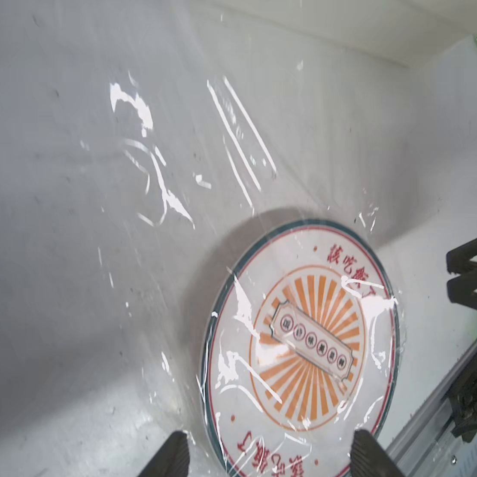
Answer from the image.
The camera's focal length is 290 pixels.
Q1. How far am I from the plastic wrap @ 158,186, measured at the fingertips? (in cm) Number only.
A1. 12.5

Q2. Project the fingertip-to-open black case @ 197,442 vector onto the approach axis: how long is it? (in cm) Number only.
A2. open black case not found

